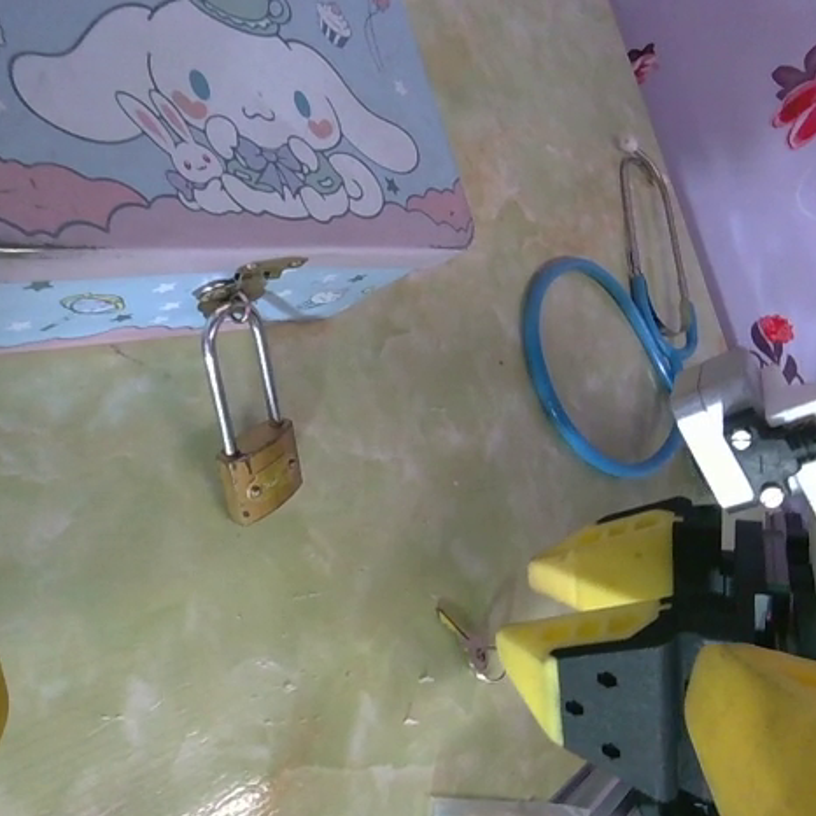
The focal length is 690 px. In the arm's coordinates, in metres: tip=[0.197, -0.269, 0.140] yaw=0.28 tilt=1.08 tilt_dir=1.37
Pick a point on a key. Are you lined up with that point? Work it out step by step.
Key: pixel (468, 640)
Spot straight below the gripper: (39, 661)
Offset right in the image ~ 0.176 m
Offset up in the image ~ 0.017 m
Image right, in the arm's axes = (cos(yaw), sin(yaw)) = (cos(0.28), sin(0.28)) = (0.961, 0.276)
Image up, in the arm's axes = (-sin(yaw), cos(yaw)) = (-0.276, 0.961)
Move = offset right * image right + offset up * image up = 0.176 * (0.961, 0.276) + 0.017 * (-0.276, 0.961) = (0.164, 0.065) m
New position = tip + move = (0.197, -0.269) + (0.164, 0.065) = (0.361, -0.204) m
Length of the move = sqrt(0.164**2 + 0.065**2) = 0.176 m
Lined up (within 0.02 m)? 0.176 >= 0.02, so no
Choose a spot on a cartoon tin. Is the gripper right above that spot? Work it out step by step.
Cartoon tin: pixel (128, 142)
Spot straight below the gripper: (39, 661)
Offset right in the image ~ -0.024 m, ignoring height (the point only appears right of the landing spot because of the viewpoint)
Offset up in the image ~ 0.108 m
Image right, in the arm's axes = (cos(yaw), sin(yaw)) = (cos(0.28), sin(0.28)) = (0.961, 0.276)
Image up, in the arm's axes = (-sin(yaw), cos(yaw)) = (-0.276, 0.961)
Move = offset right * image right + offset up * image up = -0.024 * (0.961, 0.276) + 0.108 * (-0.276, 0.961) = (-0.053, 0.097) m
New position = tip + move = (0.197, -0.269) + (-0.053, 0.097) = (0.144, -0.172) m
Length of the move = sqrt((-0.053)**2 + 0.097**2) = 0.111 m
Lined up (within 0.02 m)? 0.111 >= 0.02, so no
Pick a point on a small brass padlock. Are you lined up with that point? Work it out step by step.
Small brass padlock: pixel (258, 475)
Spot straight below the gripper: (39, 661)
Offset right in the image ~ 0.054 m
Offset up in the image ~ 0.060 m
Image right, in the arm's axes = (cos(yaw), sin(yaw)) = (cos(0.28), sin(0.28)) = (0.961, 0.276)
Image up, in the arm's axes = (-sin(yaw), cos(yaw)) = (-0.276, 0.961)
Move = offset right * image right + offset up * image up = 0.054 * (0.961, 0.276) + 0.060 * (-0.276, 0.961) = (0.035, 0.073) m
New position = tip + move = (0.197, -0.269) + (0.035, 0.073) = (0.232, -0.196) m
Length of the move = sqrt(0.035**2 + 0.073**2) = 0.081 m
Lined up (within 0.02 m)? 0.081 >= 0.02, so no
